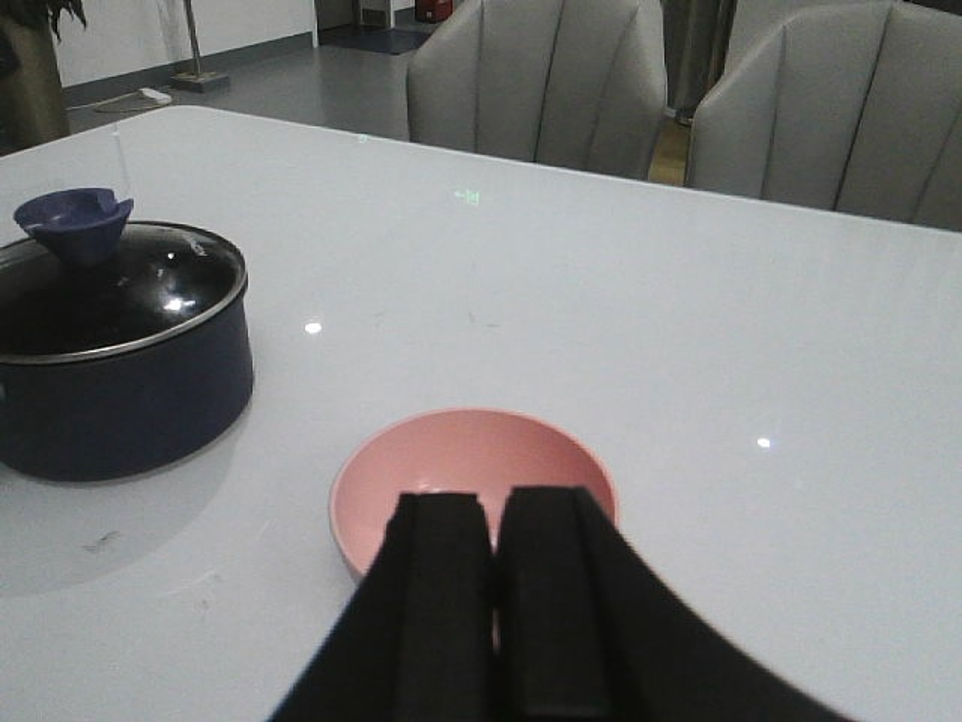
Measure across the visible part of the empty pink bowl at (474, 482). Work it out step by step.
Actual size ≈ 13.4 cm
Edges: (330, 510), (589, 451)
Apparent size = √((589 − 330)² + (510 − 451)²) = 266 px
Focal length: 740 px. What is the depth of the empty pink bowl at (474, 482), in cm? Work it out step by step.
Depth = focal length × actual size / apparent size = 740 × 13.4 / 266 = 37.3 cm
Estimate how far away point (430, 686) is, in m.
0.073
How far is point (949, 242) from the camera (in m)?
0.758
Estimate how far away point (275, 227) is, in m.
0.749
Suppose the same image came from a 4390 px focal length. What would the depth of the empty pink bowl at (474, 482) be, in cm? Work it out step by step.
Depth = focal length × actual size / apparent size = 4390 × 13.4 / 266 = 221.2 cm
